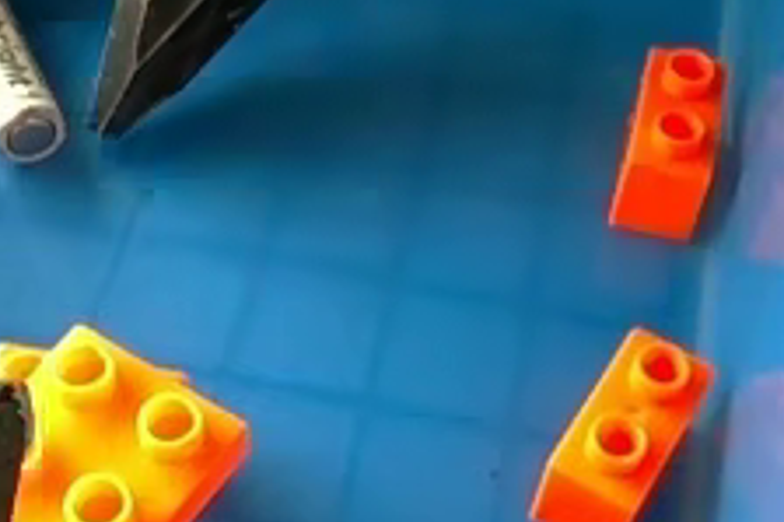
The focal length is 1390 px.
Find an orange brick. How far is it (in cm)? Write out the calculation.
Location: (607, 464)
Endpoints: (577, 417), (665, 467)
Apparent span = sqrt((665 - 577)^2 + (467 - 417)^2) = 101 px
Physical span: about 1.5 cm
Depth = focal length * physical span / apparent span = 1390 * 1.5 / 101 = 20.6 cm
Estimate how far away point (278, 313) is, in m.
0.240
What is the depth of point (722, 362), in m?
0.228
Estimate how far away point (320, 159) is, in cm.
25.9
